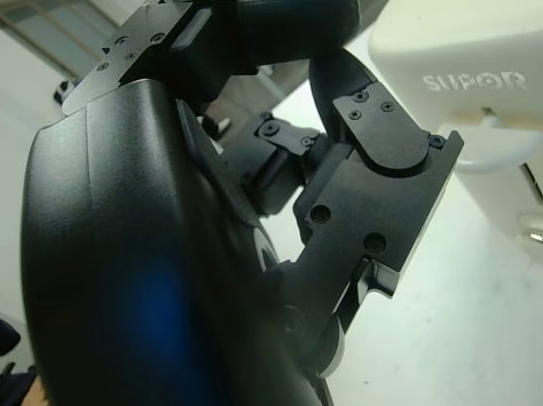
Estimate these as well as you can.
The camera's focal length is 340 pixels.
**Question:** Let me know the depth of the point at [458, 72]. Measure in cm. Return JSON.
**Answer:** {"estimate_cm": 11.6}

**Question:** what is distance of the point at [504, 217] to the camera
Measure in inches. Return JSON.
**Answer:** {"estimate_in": 7.4}

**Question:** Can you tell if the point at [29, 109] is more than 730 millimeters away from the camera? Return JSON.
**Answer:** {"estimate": true}

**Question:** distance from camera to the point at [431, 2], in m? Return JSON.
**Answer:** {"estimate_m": 0.129}

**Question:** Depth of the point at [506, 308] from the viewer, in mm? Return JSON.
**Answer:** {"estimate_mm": 201}

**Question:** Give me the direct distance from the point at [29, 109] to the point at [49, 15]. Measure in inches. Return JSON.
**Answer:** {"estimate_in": 52.3}

